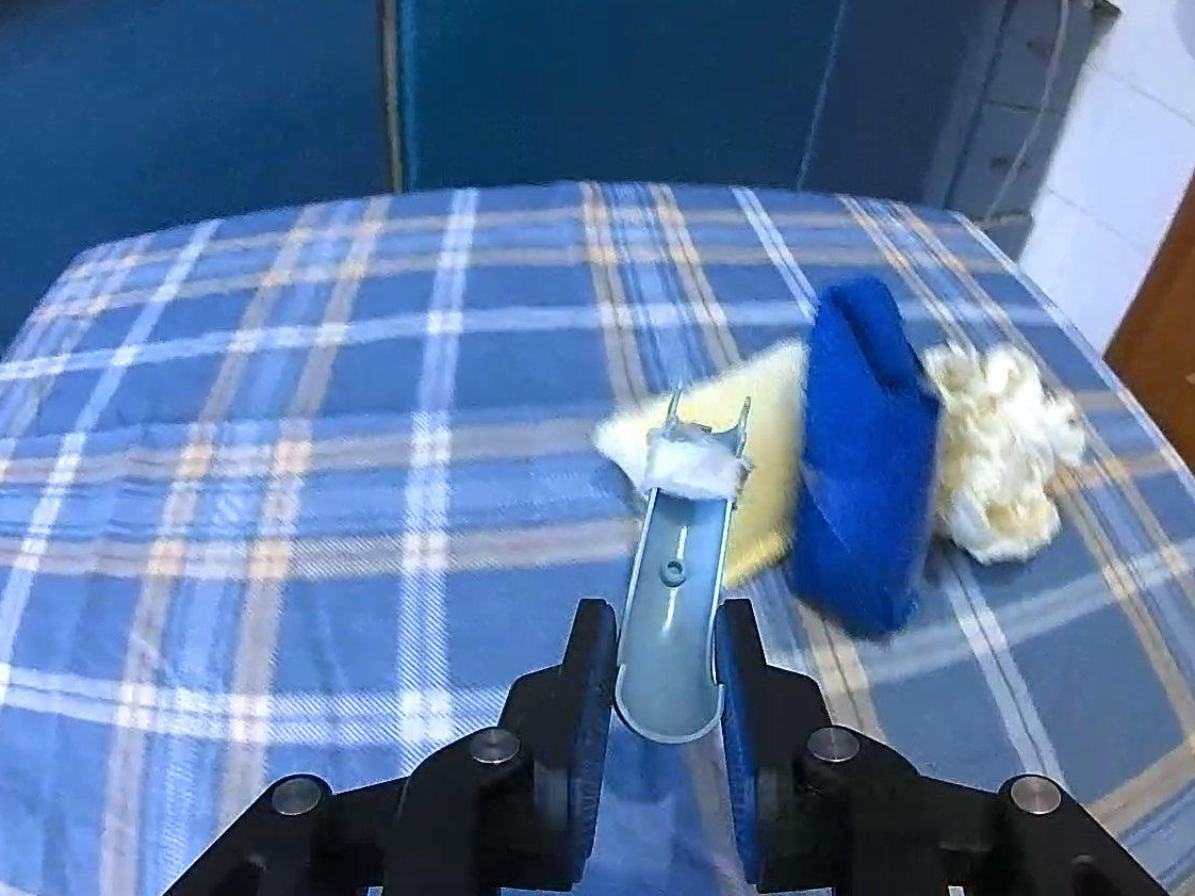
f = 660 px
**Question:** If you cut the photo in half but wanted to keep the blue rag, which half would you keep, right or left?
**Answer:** Right

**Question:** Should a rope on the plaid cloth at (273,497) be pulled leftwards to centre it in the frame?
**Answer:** No

